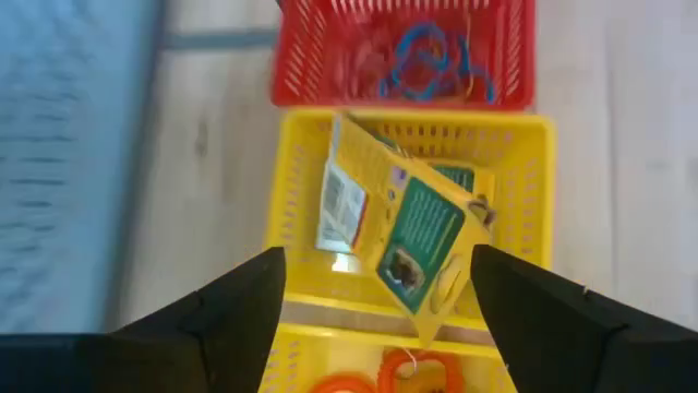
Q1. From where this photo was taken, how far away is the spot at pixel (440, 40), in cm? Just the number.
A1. 25.0

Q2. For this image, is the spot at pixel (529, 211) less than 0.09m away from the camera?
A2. No

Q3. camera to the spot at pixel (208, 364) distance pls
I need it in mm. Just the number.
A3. 60

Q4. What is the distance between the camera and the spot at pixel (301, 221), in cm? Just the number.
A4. 22.3

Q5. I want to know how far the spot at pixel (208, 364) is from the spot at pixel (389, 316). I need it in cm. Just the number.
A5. 14.4

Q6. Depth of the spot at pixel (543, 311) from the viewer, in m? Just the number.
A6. 0.074

